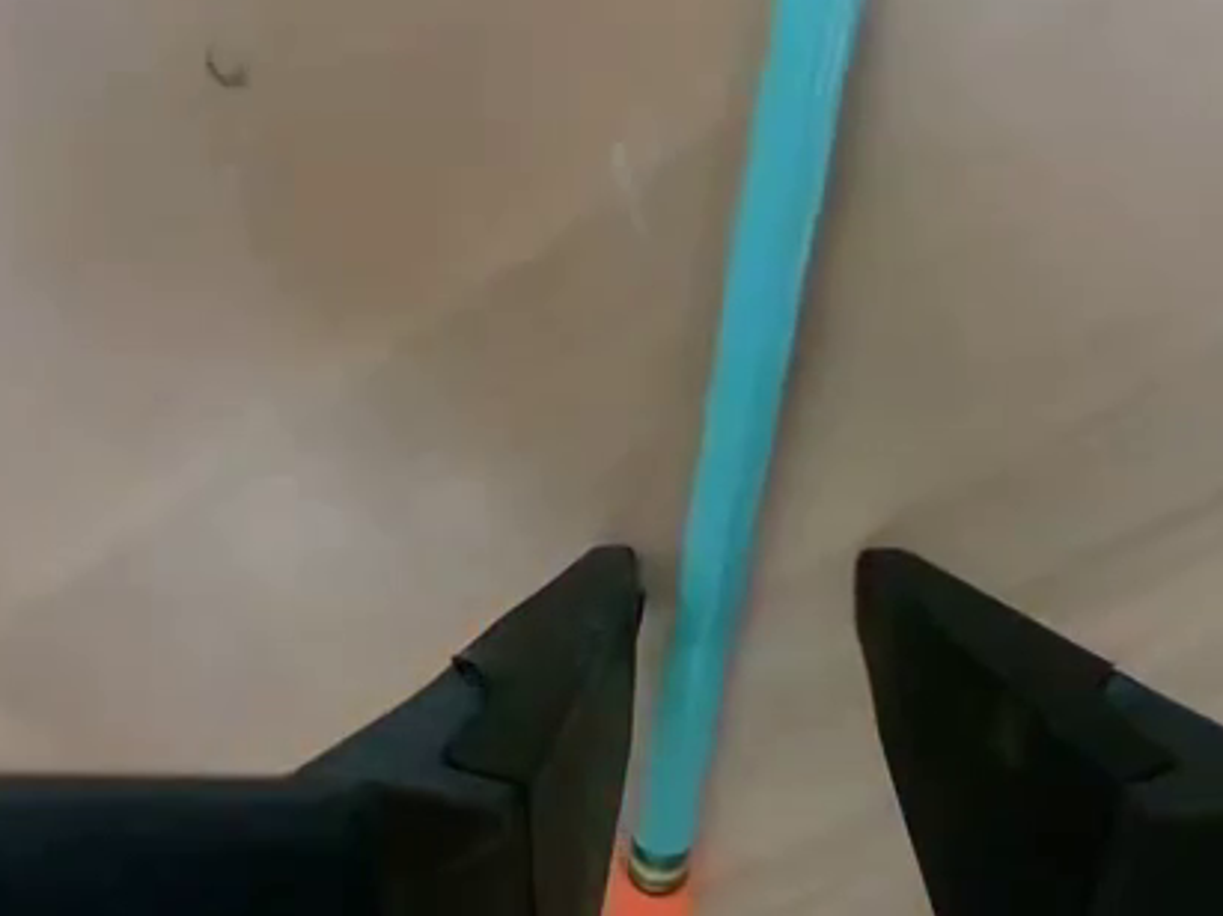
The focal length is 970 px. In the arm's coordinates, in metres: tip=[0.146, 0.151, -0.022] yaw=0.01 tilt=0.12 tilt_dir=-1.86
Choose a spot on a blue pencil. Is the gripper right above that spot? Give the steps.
Blue pencil: at (751, 388)
Going straight down, the gripper lands at: (769, 585)
Error right in the image ~ -0.003 m
Error up in the image ~ 0.025 m
Image right, in the arm's axes = (cos(yaw), sin(yaw)) = (cos(0.01), sin(0.01)) = (1.000, 0.010)
Image up, in the arm's axes = (-sin(yaw), cos(yaw)) = (-0.010, 1.000)
Move = error right * image right + error up * image up = -0.003 * (1.000, 0.010) + 0.025 * (-0.010, 1.000) = (-0.003, 0.025) m
Goal = tip + move = (0.146, 0.151) + (-0.003, 0.025) = (0.143, 0.176) m
Distance to move = sqrt((-0.003)**2 + 0.025**2) = 0.025 m
Lined up (within 0.02 m)? 0.025 >= 0.02, so no
